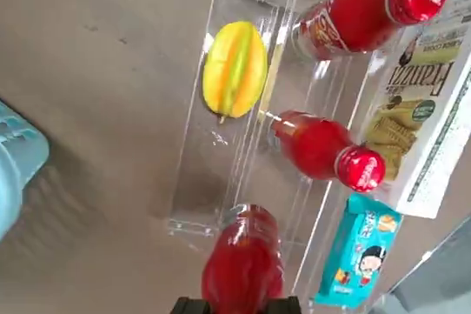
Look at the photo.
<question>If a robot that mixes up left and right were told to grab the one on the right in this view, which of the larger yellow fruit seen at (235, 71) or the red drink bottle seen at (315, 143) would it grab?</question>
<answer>The larger yellow fruit</answer>
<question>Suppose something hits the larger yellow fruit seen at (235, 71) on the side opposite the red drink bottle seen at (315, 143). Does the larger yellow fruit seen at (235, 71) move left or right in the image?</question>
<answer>Right</answer>
